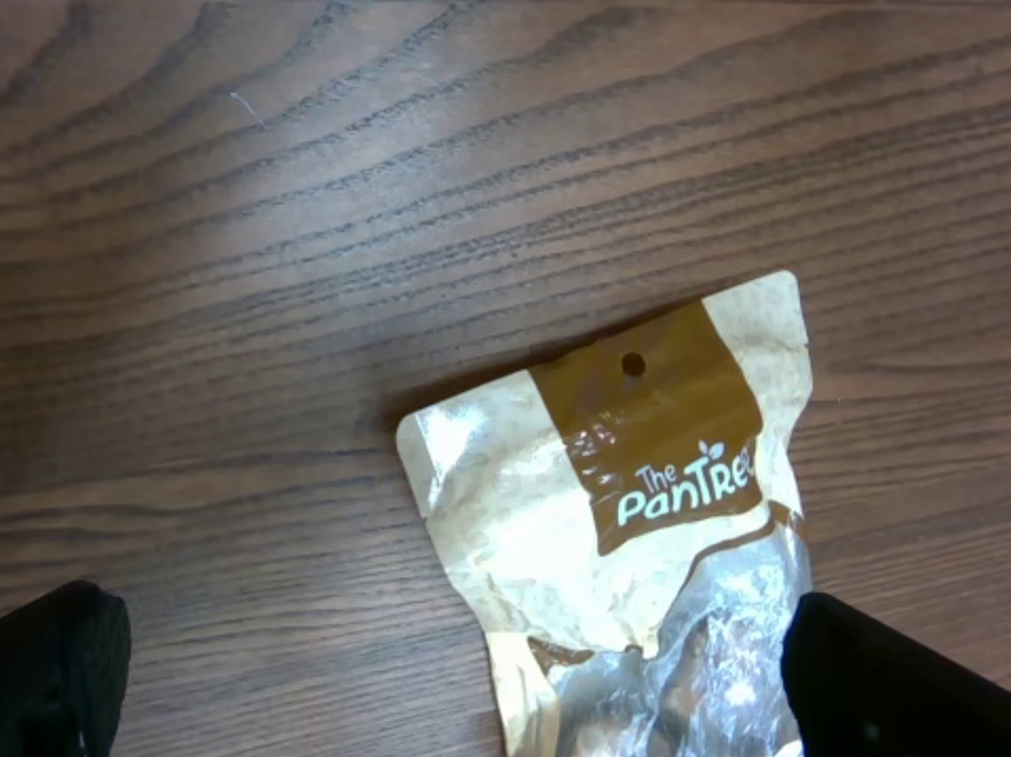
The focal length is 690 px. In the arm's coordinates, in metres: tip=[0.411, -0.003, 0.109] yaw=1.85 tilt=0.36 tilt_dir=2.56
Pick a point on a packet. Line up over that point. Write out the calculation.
Packet: at (602, 481)
Going straight down, the gripper lands at: (338, 409)
Gap right in the picture ≈ 0.068 m
Gap up in the picture ≈ -0.016 m
Picture right, in the arm's axes = (cos(yaw), sin(yaw)) = (cos(1.85), sin(1.85)) = (-0.276, 0.961)
Picture up, in the arm's axes = (-sin(yaw), cos(yaw)) = (-0.961, -0.276)
Move = gap right × picture right + gap up × picture up = 0.068 × (-0.276, 0.961) + (-0.016) × (-0.961, -0.276) = (-0.003, 0.070) m
Target = tip + move = (0.411, -0.003) + (-0.003, 0.070) = (0.408, 0.067) m
Distance to move = √((-0.003)² + 0.070²) = 0.070 m
Lined up already (within 0.02 m)? 0.070 ≥ 0.02, so no
